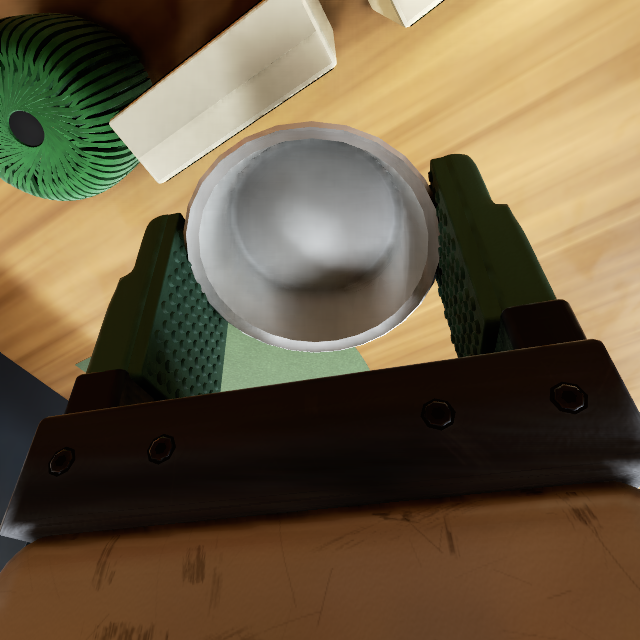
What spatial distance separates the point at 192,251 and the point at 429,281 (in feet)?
0.22

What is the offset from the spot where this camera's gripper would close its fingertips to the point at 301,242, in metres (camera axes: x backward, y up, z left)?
(-0.010, 0.000, 0.005)

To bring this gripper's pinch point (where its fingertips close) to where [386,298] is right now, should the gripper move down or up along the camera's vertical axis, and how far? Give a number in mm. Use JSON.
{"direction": "down", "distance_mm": 18}

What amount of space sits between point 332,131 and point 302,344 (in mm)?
65

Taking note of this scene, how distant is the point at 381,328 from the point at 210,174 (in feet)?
0.22

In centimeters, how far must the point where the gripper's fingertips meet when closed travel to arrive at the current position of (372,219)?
1.9

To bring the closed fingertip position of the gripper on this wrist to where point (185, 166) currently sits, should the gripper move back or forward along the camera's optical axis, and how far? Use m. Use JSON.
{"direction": "forward", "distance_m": 0.023}

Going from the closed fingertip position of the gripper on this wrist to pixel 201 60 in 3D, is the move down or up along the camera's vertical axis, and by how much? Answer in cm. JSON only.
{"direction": "up", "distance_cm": 5.5}

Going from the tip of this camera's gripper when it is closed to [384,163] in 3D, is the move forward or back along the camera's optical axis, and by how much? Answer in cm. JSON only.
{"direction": "back", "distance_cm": 1.9}

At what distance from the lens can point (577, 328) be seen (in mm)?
71

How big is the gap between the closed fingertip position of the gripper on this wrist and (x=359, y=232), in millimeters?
16

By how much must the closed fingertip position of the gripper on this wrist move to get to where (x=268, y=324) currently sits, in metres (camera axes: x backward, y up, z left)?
(-0.008, -0.026, 0.015)

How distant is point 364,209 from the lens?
0.13 m

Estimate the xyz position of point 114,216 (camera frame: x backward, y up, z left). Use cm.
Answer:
(-28.2, 6.8, 13.5)

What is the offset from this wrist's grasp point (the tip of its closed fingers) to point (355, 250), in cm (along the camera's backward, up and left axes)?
(-1.1, -0.2, -1.3)

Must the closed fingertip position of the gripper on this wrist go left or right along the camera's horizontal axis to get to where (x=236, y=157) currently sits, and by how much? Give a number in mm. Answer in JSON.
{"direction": "left", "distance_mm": 18}

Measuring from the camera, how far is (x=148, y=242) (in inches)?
4.43

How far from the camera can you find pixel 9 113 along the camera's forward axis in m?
0.18

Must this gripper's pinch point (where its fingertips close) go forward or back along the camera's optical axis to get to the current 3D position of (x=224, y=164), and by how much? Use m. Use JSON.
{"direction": "back", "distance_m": 0.027}

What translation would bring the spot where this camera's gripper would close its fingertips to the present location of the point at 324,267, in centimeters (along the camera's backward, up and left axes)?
(-1.5, -0.7, -0.3)
